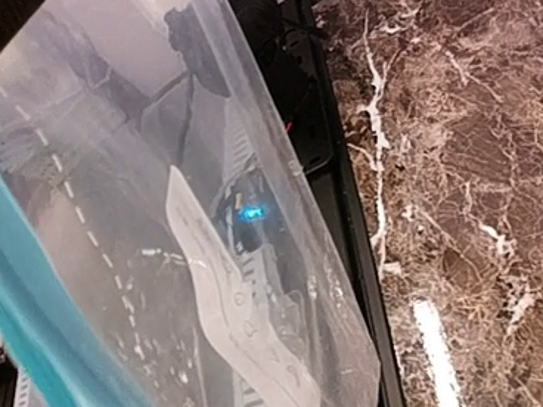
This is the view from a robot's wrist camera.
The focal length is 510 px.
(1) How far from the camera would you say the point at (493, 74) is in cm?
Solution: 34.9
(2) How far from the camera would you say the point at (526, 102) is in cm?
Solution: 31.9
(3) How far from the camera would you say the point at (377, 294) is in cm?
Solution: 32.4
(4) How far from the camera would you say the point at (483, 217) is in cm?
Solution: 30.1
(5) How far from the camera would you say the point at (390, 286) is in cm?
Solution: 32.0
